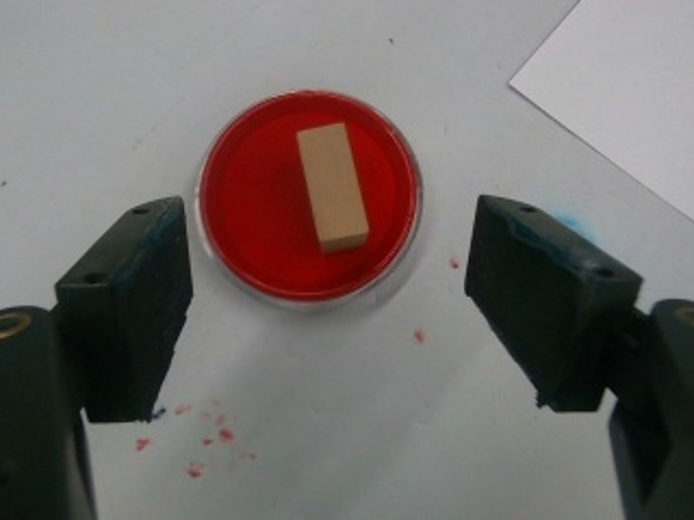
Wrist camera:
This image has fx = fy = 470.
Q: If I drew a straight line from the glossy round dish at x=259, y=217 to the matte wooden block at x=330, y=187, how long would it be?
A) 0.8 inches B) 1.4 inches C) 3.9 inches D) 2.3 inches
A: B
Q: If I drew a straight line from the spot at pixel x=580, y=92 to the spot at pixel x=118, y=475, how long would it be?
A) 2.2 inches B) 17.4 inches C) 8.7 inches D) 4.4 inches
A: C
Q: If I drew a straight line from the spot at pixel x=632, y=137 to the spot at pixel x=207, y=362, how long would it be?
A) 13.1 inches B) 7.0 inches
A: B
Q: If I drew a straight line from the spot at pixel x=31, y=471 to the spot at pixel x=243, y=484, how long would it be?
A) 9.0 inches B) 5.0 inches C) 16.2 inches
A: B
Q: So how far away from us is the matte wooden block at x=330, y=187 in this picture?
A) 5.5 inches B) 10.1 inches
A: A
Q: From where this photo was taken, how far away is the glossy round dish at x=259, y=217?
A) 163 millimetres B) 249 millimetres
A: A
